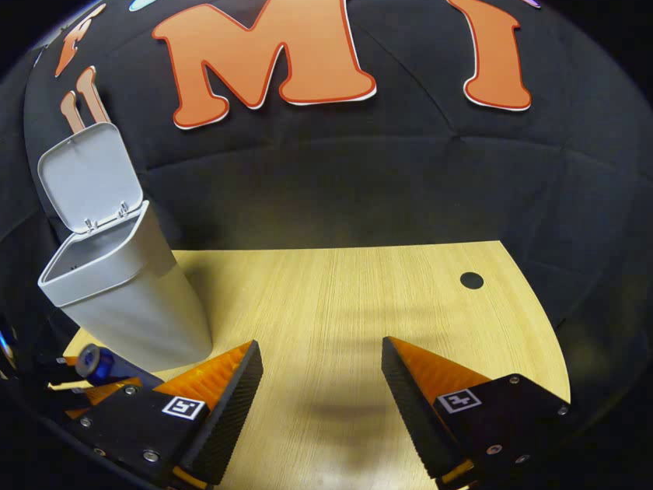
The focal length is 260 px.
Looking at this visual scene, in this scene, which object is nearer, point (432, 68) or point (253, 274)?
point (432, 68)

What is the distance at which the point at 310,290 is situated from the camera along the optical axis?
49.1 cm

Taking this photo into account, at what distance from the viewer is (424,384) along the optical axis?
3.41 inches

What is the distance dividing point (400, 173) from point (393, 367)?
38.2cm

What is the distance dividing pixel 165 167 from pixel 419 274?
0.588 m

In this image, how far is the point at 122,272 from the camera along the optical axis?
225 millimetres

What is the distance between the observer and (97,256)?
339 mm

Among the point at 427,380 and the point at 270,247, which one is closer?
the point at 427,380

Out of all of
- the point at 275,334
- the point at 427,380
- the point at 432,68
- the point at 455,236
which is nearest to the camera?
the point at 427,380

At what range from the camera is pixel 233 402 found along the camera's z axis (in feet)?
0.274

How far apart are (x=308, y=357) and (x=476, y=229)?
0.467 metres

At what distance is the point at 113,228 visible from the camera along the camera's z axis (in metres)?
0.334

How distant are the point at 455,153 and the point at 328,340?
42.7 cm

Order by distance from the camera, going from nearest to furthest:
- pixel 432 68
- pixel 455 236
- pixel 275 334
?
pixel 432 68
pixel 275 334
pixel 455 236

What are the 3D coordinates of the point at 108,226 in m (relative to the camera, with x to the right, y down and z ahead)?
(-0.392, -0.034, 0.322)

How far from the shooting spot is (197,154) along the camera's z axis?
40.0 centimetres

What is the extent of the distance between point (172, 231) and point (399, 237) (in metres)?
0.571

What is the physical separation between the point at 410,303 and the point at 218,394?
405mm

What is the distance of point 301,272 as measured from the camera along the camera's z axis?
0.535 m

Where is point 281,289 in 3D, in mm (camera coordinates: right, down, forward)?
(-91, 105, 499)

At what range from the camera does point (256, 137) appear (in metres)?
0.376

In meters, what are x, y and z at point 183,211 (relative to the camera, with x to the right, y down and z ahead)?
(-0.337, -0.087, 0.515)

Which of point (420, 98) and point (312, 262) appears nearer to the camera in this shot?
point (420, 98)
